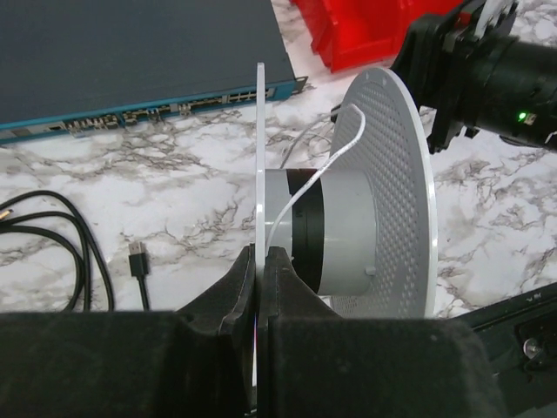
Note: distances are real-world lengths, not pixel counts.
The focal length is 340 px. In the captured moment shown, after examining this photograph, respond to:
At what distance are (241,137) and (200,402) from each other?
0.45 m

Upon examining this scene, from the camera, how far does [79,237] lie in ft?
1.34

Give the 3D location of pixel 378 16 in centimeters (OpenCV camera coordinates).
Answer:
(14.9, -30.1, 51.9)

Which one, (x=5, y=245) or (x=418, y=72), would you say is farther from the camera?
(x=5, y=245)

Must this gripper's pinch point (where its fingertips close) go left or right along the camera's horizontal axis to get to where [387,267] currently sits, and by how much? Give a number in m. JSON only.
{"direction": "right", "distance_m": 0.056}

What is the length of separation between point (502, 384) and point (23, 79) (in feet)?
2.41

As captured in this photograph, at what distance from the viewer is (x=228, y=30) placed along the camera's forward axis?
45.4 centimetres

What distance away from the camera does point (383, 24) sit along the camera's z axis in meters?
0.51

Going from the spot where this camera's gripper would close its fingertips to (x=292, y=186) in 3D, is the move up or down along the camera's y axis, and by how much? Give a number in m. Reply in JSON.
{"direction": "up", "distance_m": 0.033}

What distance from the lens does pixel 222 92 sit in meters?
0.44

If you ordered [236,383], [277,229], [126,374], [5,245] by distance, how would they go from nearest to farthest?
[126,374]
[236,383]
[277,229]
[5,245]

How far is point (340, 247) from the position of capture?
0.579ft

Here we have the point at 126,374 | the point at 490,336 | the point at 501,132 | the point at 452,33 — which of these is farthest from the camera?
the point at 490,336

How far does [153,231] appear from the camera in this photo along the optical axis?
428mm

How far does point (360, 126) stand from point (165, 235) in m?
0.32

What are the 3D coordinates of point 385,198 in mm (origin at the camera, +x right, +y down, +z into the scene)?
(50, -7, 163)

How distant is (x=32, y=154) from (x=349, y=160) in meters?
0.41

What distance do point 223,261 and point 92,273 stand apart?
155mm

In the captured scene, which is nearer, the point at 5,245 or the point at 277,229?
the point at 277,229

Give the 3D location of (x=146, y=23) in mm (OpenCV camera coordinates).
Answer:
(-172, -242, 433)

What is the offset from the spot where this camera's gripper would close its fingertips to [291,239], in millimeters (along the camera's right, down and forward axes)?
(12, -5, 28)

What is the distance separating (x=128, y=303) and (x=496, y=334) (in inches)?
20.12

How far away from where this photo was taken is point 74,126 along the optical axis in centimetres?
40.7

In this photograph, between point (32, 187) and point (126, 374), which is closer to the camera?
point (126, 374)

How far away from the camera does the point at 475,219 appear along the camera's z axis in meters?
0.53

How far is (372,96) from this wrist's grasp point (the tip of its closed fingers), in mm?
102

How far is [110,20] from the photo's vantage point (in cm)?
42.4
